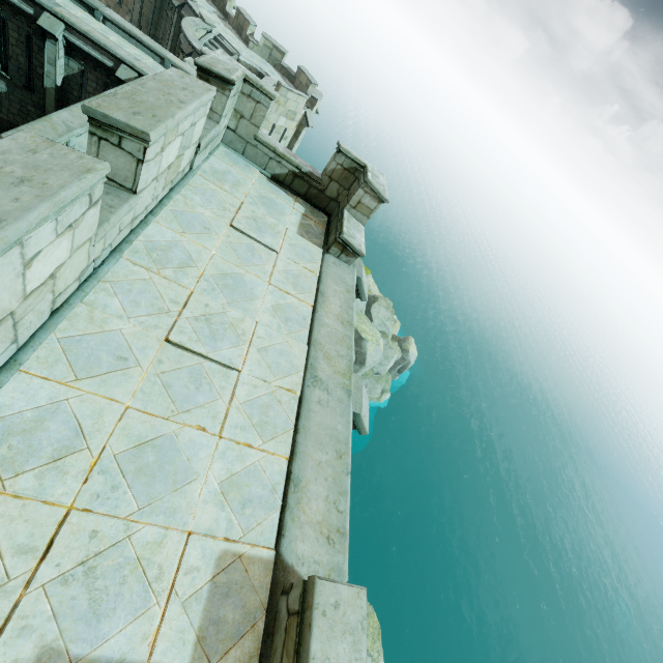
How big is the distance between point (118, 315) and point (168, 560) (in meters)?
2.43

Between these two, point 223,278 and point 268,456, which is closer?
point 268,456

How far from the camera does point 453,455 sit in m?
47.4

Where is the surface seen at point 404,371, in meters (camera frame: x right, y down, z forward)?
(8.90, 4.86, 40.38)

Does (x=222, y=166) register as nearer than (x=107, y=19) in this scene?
Yes

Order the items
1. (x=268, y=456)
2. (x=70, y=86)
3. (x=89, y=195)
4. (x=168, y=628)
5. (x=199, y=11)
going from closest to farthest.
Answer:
(x=168, y=628) < (x=89, y=195) < (x=268, y=456) < (x=70, y=86) < (x=199, y=11)

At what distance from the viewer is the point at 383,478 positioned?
43125 mm

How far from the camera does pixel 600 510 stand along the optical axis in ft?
223

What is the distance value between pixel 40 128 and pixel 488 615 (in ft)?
204

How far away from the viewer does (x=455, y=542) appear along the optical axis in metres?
45.8

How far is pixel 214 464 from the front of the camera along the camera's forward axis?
10.8ft

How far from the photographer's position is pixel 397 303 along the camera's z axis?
64.6 metres

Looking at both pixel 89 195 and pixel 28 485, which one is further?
pixel 89 195

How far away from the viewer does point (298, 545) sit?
3.25 meters

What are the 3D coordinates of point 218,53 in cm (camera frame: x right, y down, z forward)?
(-205, -504, 600)

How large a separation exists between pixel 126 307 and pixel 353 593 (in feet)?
11.9

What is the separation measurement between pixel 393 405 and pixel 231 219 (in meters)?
43.3

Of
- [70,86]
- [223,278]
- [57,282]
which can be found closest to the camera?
[57,282]

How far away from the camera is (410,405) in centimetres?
4797

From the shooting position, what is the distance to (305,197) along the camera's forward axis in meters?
7.52

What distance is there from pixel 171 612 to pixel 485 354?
3341 inches

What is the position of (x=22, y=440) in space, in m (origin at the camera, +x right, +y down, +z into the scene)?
(-2.40, 0.85, 2.57)

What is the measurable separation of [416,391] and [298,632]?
163ft
